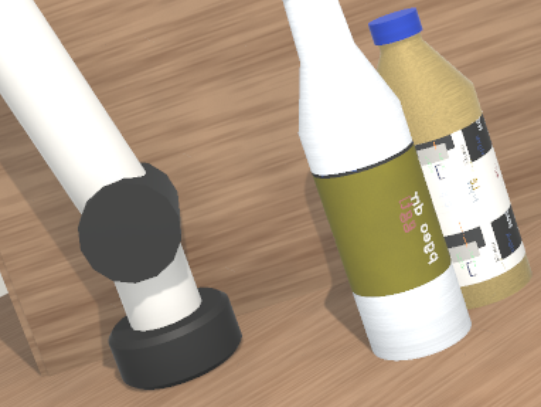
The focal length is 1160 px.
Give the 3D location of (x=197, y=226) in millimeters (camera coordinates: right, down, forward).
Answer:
(-51, 16, 807)

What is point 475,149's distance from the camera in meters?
0.684

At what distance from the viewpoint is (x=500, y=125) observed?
793mm

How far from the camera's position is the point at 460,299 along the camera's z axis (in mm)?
673

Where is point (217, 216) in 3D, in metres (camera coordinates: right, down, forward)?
(-0.037, 0.009, 0.806)

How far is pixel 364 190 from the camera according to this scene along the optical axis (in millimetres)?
637

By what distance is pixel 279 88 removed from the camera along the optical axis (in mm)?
783

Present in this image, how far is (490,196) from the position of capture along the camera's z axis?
0.691 m

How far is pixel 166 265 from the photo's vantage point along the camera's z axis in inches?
28.55

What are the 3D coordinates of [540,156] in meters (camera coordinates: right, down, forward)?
(0.184, -0.032, 0.799)

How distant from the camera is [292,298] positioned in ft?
2.697

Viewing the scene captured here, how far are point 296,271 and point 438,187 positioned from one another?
0.166m

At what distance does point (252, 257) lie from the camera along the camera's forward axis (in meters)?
0.814
